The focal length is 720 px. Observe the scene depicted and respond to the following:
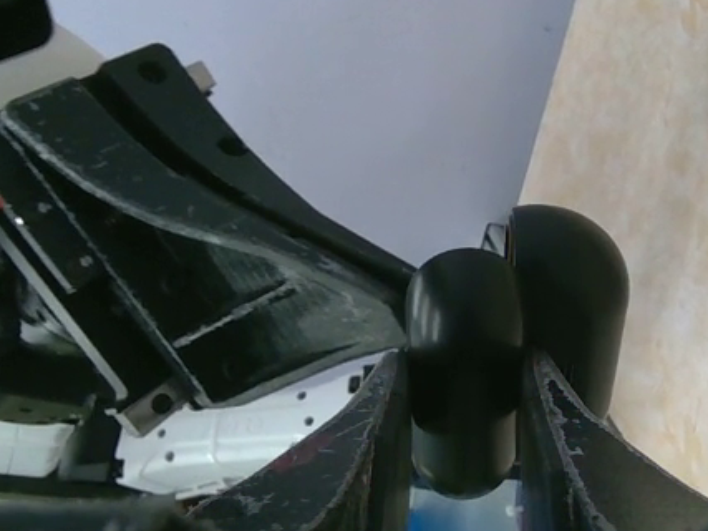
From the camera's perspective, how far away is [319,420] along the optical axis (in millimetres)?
478

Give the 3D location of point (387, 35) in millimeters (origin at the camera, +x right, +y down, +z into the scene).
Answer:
(33, -214, 675)

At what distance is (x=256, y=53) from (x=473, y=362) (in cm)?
59.9

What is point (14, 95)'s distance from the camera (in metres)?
0.224

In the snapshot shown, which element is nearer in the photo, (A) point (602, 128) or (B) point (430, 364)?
(B) point (430, 364)

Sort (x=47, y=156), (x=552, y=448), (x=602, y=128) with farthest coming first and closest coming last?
(x=602, y=128) > (x=47, y=156) > (x=552, y=448)

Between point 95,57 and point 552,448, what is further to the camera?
point 95,57

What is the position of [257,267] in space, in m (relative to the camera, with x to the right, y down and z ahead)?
(-0.024, 0.001, 0.194)

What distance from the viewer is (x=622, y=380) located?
447 millimetres

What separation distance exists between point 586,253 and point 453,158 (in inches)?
23.90

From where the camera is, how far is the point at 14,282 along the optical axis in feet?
0.968

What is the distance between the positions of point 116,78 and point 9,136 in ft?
0.103

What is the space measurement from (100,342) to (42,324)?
0.082 meters

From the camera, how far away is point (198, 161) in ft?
0.680

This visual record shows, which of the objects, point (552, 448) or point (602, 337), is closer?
point (552, 448)

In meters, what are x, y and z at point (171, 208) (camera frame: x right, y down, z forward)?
(-0.045, -0.015, 0.195)

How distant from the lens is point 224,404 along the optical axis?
21.7 cm

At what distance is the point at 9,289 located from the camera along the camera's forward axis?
0.300 m

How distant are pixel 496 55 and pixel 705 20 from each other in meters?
0.297

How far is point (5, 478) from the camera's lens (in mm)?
503

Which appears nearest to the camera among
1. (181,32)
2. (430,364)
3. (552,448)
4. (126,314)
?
(552,448)

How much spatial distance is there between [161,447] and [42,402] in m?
0.217

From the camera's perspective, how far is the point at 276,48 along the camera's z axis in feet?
2.226
